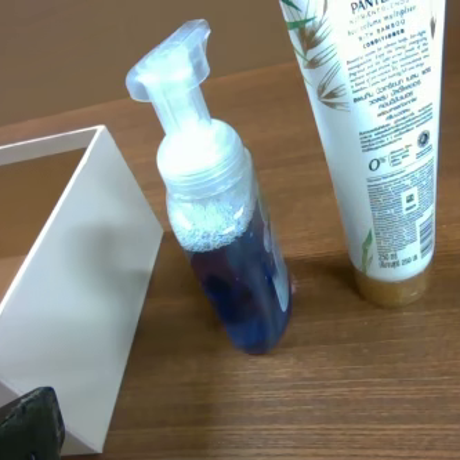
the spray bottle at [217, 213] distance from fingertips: 12.7 centimetres.
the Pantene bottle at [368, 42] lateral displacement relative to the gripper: Right 2.7 centimetres.
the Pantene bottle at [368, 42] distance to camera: 15.8 centimetres.
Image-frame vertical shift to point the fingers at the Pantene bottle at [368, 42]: Up.
